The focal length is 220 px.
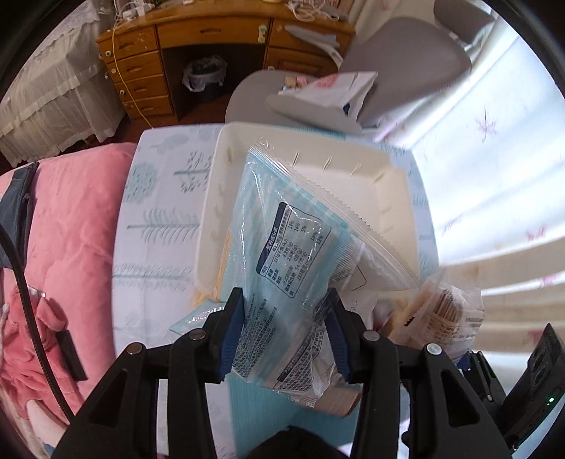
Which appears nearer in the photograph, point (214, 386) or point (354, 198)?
point (214, 386)

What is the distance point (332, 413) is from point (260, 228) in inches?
14.86

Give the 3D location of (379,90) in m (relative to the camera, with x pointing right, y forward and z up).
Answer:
(0.280, 0.465, 0.426)

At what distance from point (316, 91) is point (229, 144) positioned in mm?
449

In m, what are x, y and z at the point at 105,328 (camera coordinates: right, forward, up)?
(-0.449, 0.383, -0.226)

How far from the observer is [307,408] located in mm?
292

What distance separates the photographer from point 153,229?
320mm

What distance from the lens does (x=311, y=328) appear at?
109 mm

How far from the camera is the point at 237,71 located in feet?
3.644

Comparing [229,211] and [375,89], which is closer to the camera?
[229,211]

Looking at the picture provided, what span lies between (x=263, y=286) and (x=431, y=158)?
529 mm

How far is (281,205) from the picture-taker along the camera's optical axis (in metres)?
0.112

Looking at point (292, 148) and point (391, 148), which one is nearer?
point (292, 148)

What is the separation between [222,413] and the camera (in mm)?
267

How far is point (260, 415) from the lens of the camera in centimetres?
27.7

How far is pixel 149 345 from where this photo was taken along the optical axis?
0.902ft

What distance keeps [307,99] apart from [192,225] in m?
0.538

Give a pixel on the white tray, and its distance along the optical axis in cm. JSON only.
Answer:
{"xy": [381, 184], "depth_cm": 39.7}

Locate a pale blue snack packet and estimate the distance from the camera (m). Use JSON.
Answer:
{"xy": [283, 268], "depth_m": 0.108}
